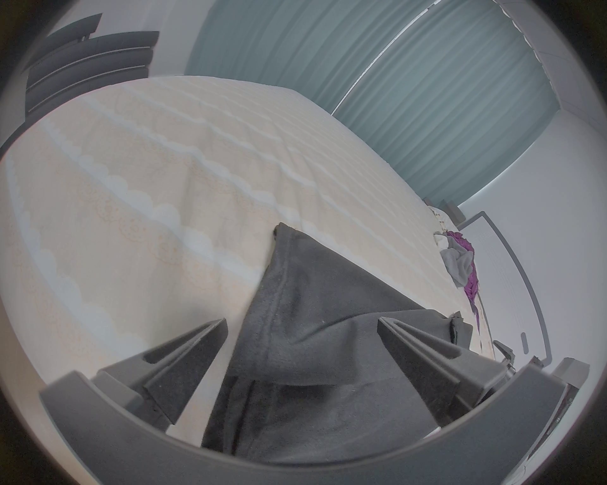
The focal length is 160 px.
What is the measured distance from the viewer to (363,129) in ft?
4.043

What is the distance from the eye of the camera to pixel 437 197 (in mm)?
1497

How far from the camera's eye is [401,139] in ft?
3.939

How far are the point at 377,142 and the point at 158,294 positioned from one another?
171.6 centimetres

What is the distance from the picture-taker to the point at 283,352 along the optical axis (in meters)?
0.088

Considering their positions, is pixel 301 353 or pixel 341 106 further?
pixel 341 106

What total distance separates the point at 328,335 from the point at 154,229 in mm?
140

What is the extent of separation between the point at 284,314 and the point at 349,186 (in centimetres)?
27.9

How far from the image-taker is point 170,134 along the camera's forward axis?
0.125m

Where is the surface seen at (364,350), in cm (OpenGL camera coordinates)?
(5.2, -9.2, -12.0)

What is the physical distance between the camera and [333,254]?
16.4 centimetres

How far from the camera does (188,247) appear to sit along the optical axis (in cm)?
9.2

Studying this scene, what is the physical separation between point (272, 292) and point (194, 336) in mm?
56

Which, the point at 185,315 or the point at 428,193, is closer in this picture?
the point at 185,315

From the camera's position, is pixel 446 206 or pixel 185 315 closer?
pixel 185 315

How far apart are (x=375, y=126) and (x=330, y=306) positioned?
1624mm

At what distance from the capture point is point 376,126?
1181 mm

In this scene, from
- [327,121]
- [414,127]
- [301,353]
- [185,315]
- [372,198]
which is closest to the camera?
[185,315]

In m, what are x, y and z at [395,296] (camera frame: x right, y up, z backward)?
(0.120, -0.069, -0.191)

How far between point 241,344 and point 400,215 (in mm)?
489

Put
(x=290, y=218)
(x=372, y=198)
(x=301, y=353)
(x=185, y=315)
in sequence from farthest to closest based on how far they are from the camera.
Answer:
1. (x=372, y=198)
2. (x=290, y=218)
3. (x=301, y=353)
4. (x=185, y=315)

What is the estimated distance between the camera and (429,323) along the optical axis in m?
0.201

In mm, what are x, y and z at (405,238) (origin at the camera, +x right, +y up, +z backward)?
(243, 10, -350)
